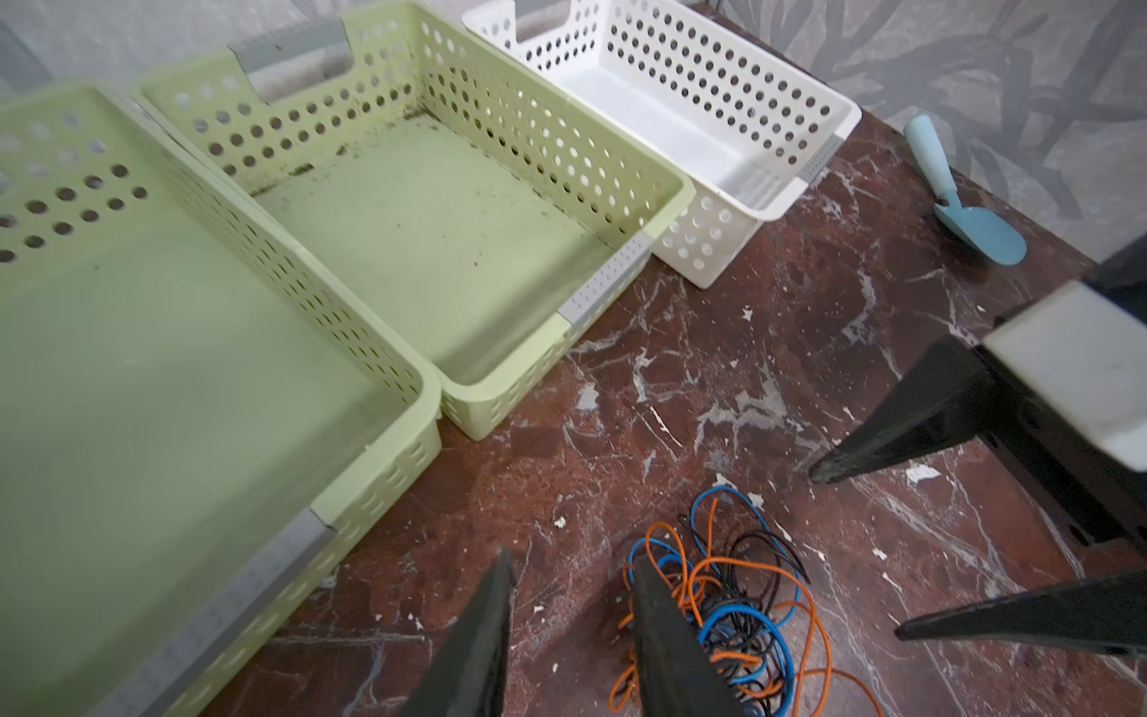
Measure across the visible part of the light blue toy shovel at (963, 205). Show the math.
Actual size: about 19.3 cm
Endpoints: (905, 130), (1009, 265)
Size in the image = sqrt((1009 - 905)^2 + (265 - 130)^2) = 170 px
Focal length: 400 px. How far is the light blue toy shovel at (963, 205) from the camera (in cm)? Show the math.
Distance from the camera = focal length * actual size / size in the image = 400 * 19.3 / 170 = 45.4 cm
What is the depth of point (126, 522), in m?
0.202
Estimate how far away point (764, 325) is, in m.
0.330
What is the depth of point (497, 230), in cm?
33.1
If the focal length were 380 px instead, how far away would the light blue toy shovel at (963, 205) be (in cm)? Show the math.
Distance from the camera = focal length * actual size / size in the image = 380 * 19.3 / 170 = 43.1 cm
